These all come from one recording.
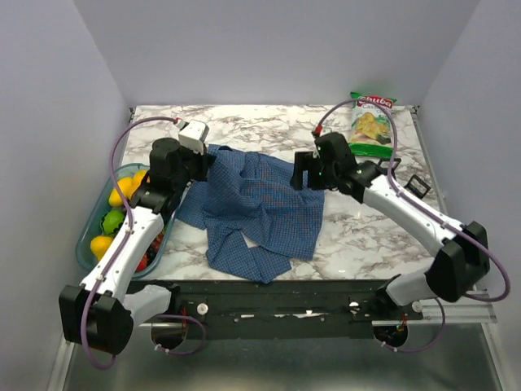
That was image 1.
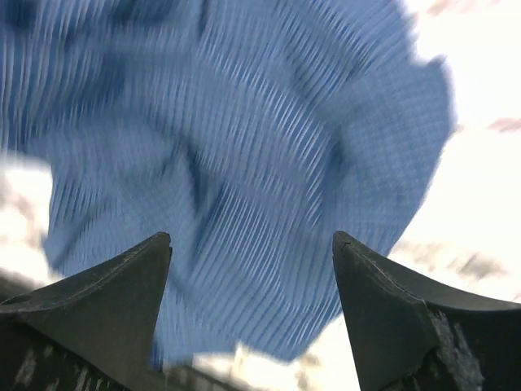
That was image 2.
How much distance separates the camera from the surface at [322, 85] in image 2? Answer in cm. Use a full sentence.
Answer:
In camera coordinates, the surface at [322, 85] in image 2 has a depth of 26.2 centimeters.
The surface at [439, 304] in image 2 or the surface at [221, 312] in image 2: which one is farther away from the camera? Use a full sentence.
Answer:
Between the surface at [439, 304] in image 2 and the surface at [221, 312] in image 2, the object deeper in the scene is the surface at [221, 312] in image 2.
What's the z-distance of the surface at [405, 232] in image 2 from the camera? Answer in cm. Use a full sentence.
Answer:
Looking through the camera, the surface at [405, 232] in image 2 is about 27.9 centimeters away.
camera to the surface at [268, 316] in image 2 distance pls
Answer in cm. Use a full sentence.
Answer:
The surface at [268, 316] in image 2 appears at a camera distance of 31.6 centimeters.
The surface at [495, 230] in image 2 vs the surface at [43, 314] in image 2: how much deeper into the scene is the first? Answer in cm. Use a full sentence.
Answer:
Relative to the camera, the surface at [495, 230] in image 2 is deeper than the surface at [43, 314] in image 2 by 19.7 centimeters.
